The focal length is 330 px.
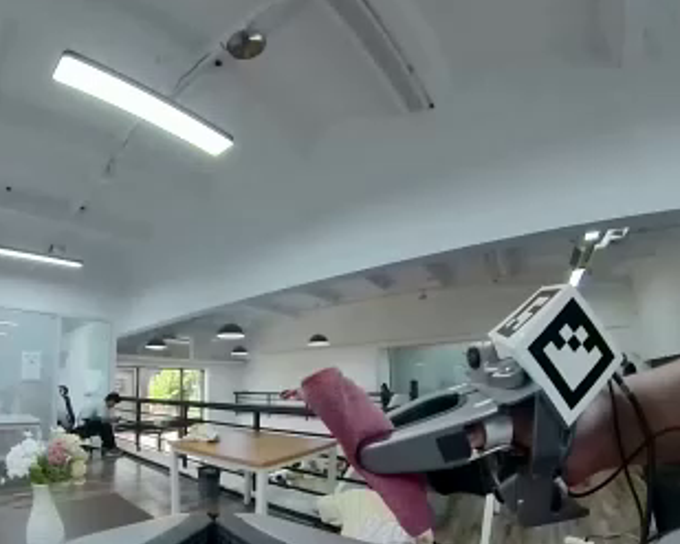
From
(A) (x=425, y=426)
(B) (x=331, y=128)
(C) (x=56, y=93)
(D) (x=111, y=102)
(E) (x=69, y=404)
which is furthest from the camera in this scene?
(E) (x=69, y=404)

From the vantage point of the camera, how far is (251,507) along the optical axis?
255.0 centimetres

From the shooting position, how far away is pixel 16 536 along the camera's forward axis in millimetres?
407

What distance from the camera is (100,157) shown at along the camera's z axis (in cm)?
287.1

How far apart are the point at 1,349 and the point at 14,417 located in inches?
45.43

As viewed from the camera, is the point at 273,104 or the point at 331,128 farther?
the point at 331,128

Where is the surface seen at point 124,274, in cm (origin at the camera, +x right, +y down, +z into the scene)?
(-361.4, -10.1, 491.0)

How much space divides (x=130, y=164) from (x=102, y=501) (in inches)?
132.62

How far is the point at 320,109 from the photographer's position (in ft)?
9.629

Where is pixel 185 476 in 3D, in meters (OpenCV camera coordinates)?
(-1.679, 2.391, 3.087)

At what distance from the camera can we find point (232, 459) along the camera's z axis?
5.819 feet

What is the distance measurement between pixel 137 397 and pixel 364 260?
14.008 ft

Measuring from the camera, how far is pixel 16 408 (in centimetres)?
284.7

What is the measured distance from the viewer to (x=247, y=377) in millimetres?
4936

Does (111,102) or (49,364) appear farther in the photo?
(49,364)

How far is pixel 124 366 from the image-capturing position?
15.215 feet

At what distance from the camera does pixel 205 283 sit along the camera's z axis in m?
3.745

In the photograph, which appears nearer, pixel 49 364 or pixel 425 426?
pixel 425 426

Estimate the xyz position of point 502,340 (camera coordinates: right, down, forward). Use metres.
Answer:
(0.124, 0.046, 0.253)

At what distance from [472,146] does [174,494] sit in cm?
352.2

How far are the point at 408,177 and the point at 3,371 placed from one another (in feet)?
17.822

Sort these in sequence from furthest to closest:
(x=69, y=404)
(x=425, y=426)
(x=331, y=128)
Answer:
(x=69, y=404) > (x=331, y=128) > (x=425, y=426)

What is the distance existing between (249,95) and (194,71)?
1.796ft
